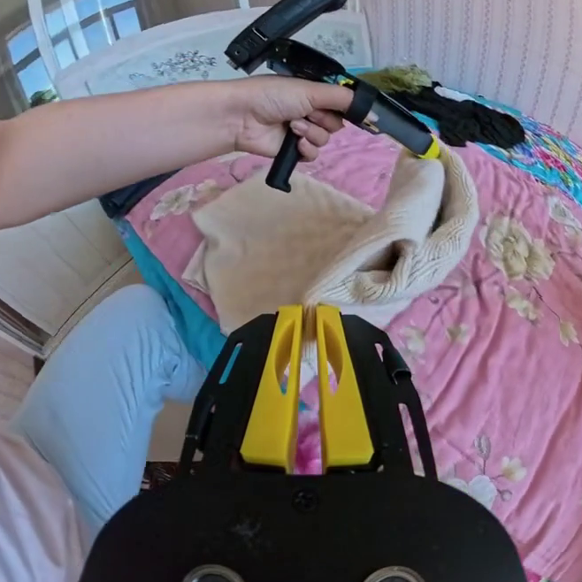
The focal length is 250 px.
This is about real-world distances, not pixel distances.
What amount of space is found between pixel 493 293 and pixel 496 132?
93.0cm

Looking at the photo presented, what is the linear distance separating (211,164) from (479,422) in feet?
2.981

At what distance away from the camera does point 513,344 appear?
11.61 inches

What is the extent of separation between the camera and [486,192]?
512mm

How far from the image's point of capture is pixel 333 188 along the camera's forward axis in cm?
49.7

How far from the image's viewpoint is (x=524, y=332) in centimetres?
30.0

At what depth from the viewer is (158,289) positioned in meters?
0.562

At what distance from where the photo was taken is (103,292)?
1.525m

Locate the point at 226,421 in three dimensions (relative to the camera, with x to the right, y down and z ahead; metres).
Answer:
(-0.019, 0.038, 0.065)

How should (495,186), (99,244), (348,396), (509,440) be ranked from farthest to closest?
(99,244) > (495,186) > (509,440) > (348,396)

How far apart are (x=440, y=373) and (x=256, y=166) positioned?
68.1cm

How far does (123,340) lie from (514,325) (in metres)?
0.705

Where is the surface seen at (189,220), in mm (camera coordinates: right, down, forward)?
(-251, -174, 577)

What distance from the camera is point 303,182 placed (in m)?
0.526

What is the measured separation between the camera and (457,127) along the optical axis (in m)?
0.730

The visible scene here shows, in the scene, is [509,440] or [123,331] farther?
[123,331]

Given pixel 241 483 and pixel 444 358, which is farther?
pixel 444 358

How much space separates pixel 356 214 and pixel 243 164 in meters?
0.423

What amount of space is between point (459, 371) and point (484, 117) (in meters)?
1.166

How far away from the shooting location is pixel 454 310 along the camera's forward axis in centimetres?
35.6

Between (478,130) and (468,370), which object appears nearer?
(468,370)

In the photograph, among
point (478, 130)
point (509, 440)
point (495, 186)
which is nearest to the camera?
point (509, 440)

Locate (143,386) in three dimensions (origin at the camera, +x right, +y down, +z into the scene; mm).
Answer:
(-278, 174, 399)
